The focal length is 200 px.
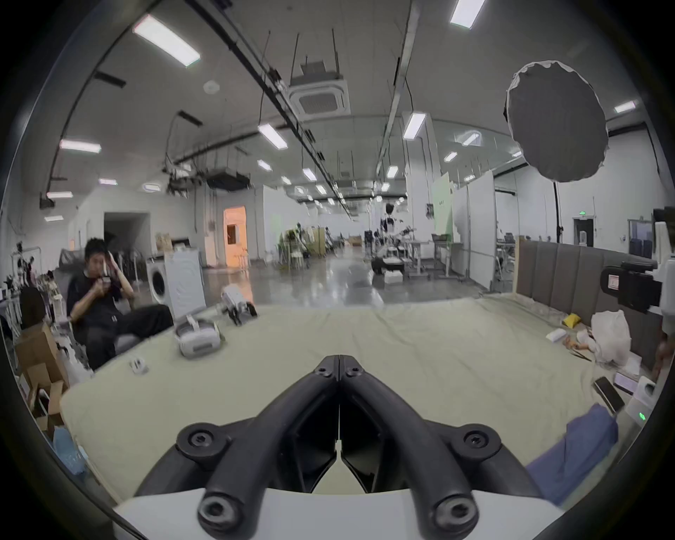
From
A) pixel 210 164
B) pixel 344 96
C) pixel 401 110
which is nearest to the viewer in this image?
pixel 344 96

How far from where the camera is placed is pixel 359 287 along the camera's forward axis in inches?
134.80

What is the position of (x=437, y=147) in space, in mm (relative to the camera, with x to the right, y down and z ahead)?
(3407, -4236, 5444)

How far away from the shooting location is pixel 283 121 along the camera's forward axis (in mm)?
3911

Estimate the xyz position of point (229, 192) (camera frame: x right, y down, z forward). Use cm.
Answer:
(-411.0, -295.0, 645.4)

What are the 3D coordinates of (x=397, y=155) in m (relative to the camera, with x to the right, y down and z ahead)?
(2.068, -4.004, 6.036)

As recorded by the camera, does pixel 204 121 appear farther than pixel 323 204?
No

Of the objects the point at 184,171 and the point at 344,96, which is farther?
the point at 184,171

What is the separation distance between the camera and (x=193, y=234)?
613.3 centimetres

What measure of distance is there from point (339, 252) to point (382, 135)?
4.394m

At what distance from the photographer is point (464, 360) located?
492mm

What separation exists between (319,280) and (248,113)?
4.741m

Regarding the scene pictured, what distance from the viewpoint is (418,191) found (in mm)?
5421

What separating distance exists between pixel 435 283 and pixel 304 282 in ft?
8.368

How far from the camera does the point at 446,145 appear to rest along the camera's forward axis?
5.404 meters

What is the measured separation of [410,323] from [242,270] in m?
5.850

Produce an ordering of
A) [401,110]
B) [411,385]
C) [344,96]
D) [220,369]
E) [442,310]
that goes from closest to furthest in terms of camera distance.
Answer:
[411,385], [220,369], [442,310], [344,96], [401,110]

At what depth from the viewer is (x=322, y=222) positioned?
7.177 metres

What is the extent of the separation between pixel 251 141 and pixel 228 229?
10.732 feet

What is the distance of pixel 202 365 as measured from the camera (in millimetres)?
509

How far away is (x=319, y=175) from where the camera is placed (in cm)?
723.7

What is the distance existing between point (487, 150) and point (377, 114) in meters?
4.520

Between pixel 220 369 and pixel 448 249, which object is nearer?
pixel 220 369
